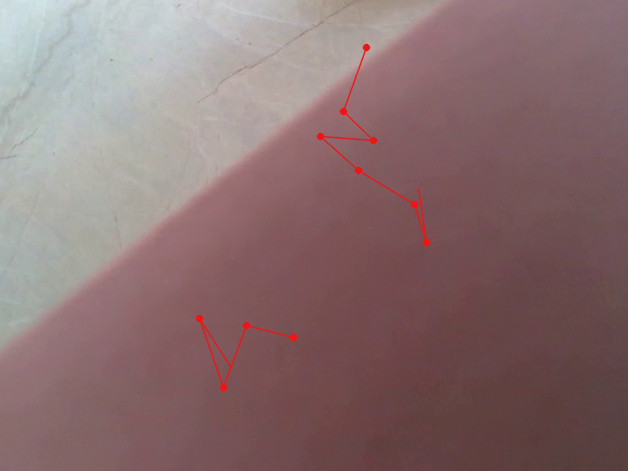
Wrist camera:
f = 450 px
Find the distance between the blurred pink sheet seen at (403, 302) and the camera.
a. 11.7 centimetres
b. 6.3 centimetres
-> a
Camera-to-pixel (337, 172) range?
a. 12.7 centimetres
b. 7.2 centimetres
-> a
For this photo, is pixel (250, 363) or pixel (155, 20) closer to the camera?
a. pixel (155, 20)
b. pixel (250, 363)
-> b
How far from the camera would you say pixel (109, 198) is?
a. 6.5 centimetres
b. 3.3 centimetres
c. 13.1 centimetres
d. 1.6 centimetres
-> c
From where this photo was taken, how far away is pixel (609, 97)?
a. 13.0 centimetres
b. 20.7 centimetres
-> a
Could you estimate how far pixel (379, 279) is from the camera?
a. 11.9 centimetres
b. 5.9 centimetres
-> a
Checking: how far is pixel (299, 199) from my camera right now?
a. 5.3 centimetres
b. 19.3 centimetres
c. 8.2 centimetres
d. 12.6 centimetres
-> d
